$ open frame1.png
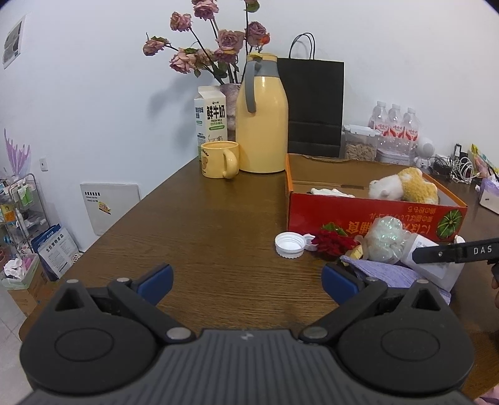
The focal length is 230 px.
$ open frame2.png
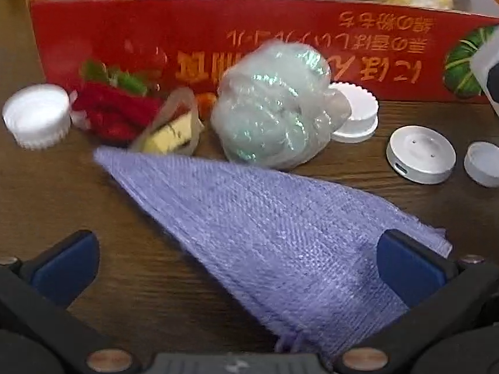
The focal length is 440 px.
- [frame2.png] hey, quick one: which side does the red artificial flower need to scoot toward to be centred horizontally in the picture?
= right
